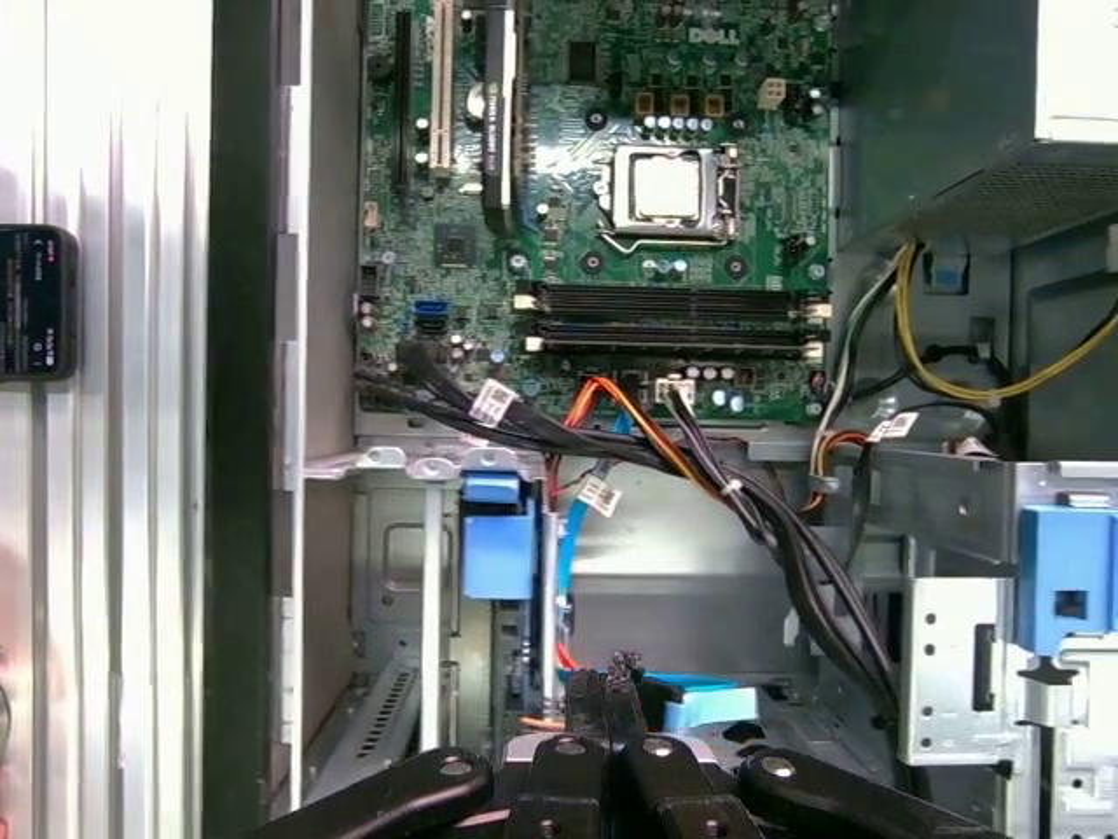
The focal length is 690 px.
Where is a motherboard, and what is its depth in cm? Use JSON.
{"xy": [596, 175], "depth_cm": 36.0}
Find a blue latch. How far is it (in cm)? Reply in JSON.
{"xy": [1069, 546], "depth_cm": 21.3}
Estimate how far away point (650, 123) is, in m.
0.35
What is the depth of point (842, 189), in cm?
37.1
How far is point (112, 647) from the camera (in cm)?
37.2
